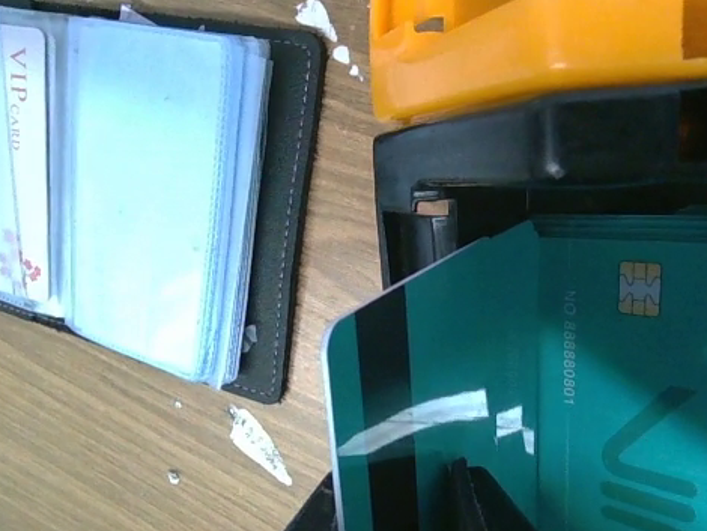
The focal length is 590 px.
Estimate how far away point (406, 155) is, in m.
0.093
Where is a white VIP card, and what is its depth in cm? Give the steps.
Pixel: (24, 45)
Endpoints: (24, 27), (29, 296)
Size in pixels = √((29 - 24)² + (296 - 27)²) = 269 px
Physical size ≈ 8.4 cm
Depth = focal length · physical size / size in pixels = 590 · 8.4 / 269 = 18.4 cm
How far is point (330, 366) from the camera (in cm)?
7.0
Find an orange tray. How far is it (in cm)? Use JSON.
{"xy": [459, 42], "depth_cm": 7.6}
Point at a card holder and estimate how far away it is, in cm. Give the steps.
Pixel: (235, 271)
Endpoints: (86, 337), (124, 25)
Size in pixels = √((124 - 86)² + (337 - 25)²) = 314 px
Physical size ≈ 9.4 cm
Depth = focal length · physical size / size in pixels = 590 · 9.4 / 314 = 17.7 cm
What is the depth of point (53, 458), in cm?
22.2
